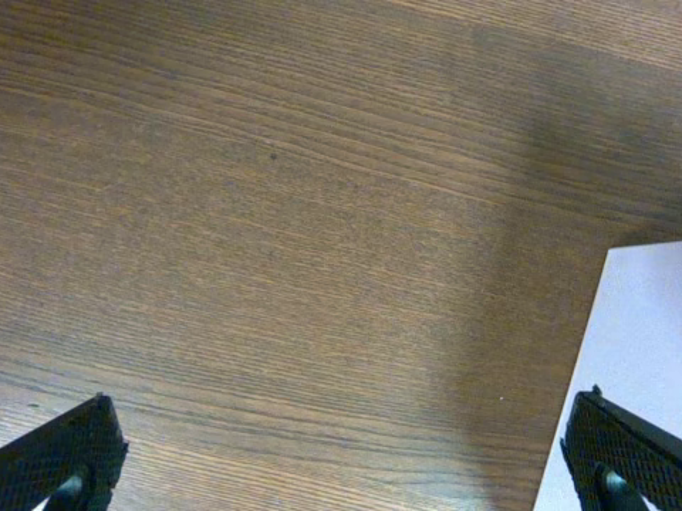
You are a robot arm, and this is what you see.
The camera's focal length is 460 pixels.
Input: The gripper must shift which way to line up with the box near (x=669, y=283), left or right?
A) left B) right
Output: B
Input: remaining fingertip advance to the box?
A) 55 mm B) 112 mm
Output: B
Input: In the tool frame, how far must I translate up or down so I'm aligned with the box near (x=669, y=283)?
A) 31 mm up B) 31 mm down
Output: B
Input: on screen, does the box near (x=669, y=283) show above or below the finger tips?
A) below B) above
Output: B
